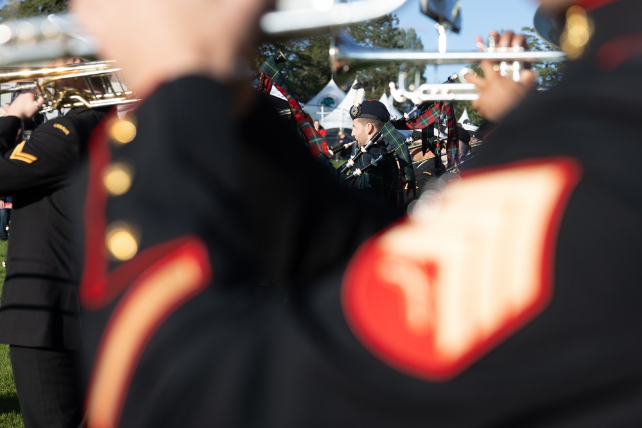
Input: How far away does the tartan ribbon @ x=294, y=108 sit from the point where this was shot, in m?
Output: 4.67 meters.
